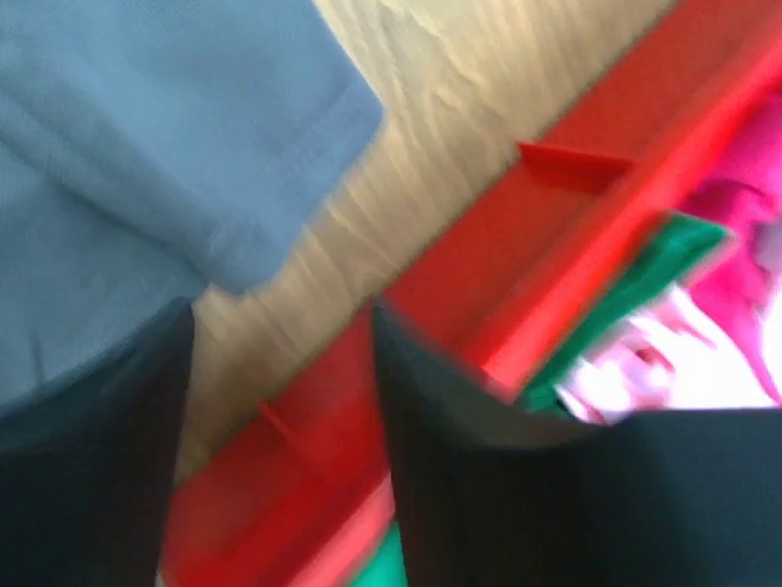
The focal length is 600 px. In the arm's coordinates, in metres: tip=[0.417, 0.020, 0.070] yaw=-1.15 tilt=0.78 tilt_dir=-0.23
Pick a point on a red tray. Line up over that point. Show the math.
Red tray: pixel (290, 509)
Going straight down, the gripper lands at: (208, 259)
Offset right in the picture ≈ 0.005 m
Offset up in the picture ≈ -0.066 m
Picture right, in the arm's axes = (cos(yaw), sin(yaw)) = (cos(-1.15), sin(-1.15)) = (0.408, -0.913)
Picture up, in the arm's axes = (-sin(yaw), cos(yaw)) = (0.913, 0.408)
Move = offset right · picture right + offset up · picture up = 0.005 · (0.408, -0.913) + (-0.066) · (0.913, 0.408) = (-0.058, -0.031) m
New position = tip + move = (0.417, 0.020) + (-0.058, -0.031) = (0.359, -0.011) m
Length of the move = √((-0.058)² + (-0.031)²) = 0.066 m
Already lined up (within 0.02 m)? 0.066 ≥ 0.02, so no
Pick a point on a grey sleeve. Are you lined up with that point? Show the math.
Grey sleeve: pixel (95, 5)
Going straight down, the gripper lands at: (208, 259)
Offset right in the picture ≈ -0.025 m
Offset up in the picture ≈ 0.074 m
Picture right, in the arm's axes = (cos(yaw), sin(yaw)) = (cos(-1.15), sin(-1.15)) = (0.408, -0.913)
Picture up, in the arm's axes = (-sin(yaw), cos(yaw)) = (0.913, 0.408)
Move = offset right · picture right + offset up · picture up = -0.025 · (0.408, -0.913) + 0.074 · (0.913, 0.408) = (0.057, 0.053) m
New position = tip + move = (0.417, 0.020) + (0.057, 0.053) = (0.474, 0.073) m
Length of the move = √(0.057² + 0.053²) = 0.078 m
Lined up (within 0.02 m)? 0.078 ≥ 0.02, so no
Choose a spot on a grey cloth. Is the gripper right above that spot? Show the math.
Grey cloth: pixel (89, 111)
Going straight down, the gripper lands at: (208, 259)
Offset right in the picture ≈ -0.030 m
Offset up in the picture ≈ 0.046 m
Picture right, in the arm's axes = (cos(yaw), sin(yaw)) = (cos(-1.15), sin(-1.15)) = (0.408, -0.913)
Picture up, in the arm's axes = (-sin(yaw), cos(yaw)) = (0.913, 0.408)
Move = offset right · picture right + offset up · picture up = -0.030 · (0.408, -0.913) + 0.046 · (0.913, 0.408) = (0.030, 0.046) m
New position = tip + move = (0.417, 0.020) + (0.030, 0.046) = (0.447, 0.066) m
Length of the move = √(0.030² + 0.046²) = 0.055 m
Lined up (within 0.02 m)? 0.055 ≥ 0.02, so no
